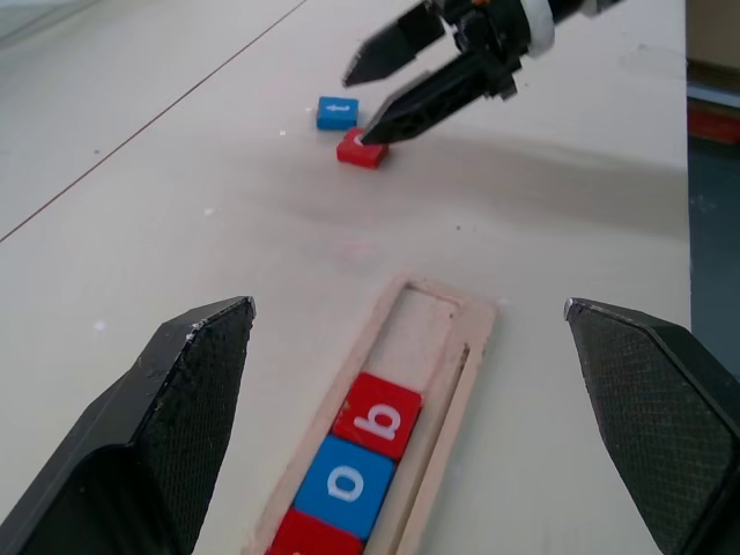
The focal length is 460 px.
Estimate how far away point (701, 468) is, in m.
0.062
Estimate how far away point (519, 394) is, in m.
0.212
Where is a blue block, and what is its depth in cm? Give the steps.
Pixel: (337, 112)
Endpoints: (317, 113), (357, 115)
Size in the image = sqrt((357 - 317)^2 + (115 - 113)^2) = 40 px
Physical size ≈ 3.0 cm
Distance = focal length * physical size / size in the image = 460 * 3.0 / 40 = 34.5 cm
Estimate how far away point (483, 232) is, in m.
0.277
